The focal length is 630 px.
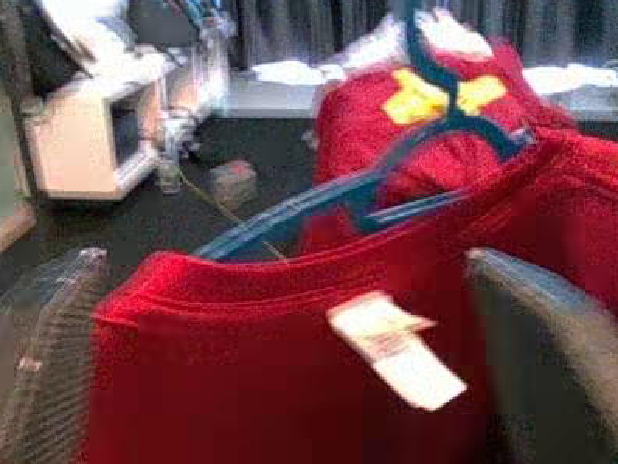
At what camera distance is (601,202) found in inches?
10.41

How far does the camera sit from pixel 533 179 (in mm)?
257

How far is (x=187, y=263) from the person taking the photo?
0.738 feet

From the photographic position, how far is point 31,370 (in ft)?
0.25

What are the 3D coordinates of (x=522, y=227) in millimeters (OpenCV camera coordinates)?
(85, -2, 262)

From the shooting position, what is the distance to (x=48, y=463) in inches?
2.94

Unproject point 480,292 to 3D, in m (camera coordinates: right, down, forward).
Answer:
(0.029, 0.010, 0.112)

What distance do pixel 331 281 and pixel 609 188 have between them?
11.8cm

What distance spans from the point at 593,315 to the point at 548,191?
18.3 centimetres

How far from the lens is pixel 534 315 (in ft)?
0.30

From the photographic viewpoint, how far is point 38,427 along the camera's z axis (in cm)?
7.3

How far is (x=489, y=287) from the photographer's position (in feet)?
0.35

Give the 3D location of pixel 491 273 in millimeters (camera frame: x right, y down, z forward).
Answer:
(29, 7, 106)

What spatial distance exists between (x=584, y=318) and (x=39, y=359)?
0.07m

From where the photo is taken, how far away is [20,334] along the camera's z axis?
0.263 ft

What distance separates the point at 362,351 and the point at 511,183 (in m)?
0.09
